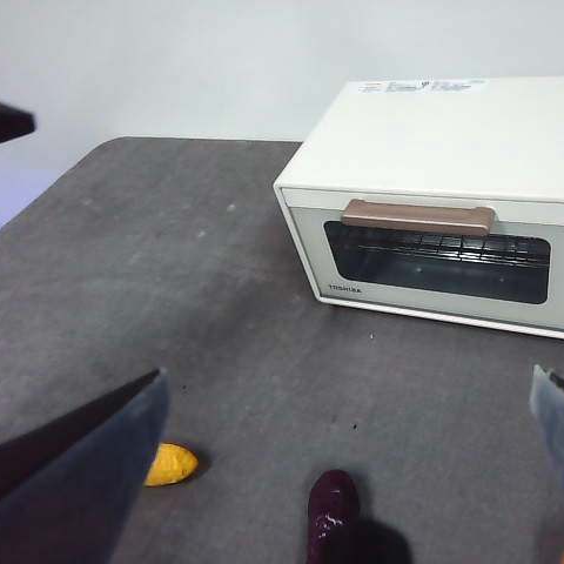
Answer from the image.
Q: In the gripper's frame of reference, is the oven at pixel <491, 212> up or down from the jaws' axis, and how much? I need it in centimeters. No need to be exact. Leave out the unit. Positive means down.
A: 4
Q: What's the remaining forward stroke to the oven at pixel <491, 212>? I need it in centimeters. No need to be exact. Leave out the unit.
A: 32
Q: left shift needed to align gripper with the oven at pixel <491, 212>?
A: nope
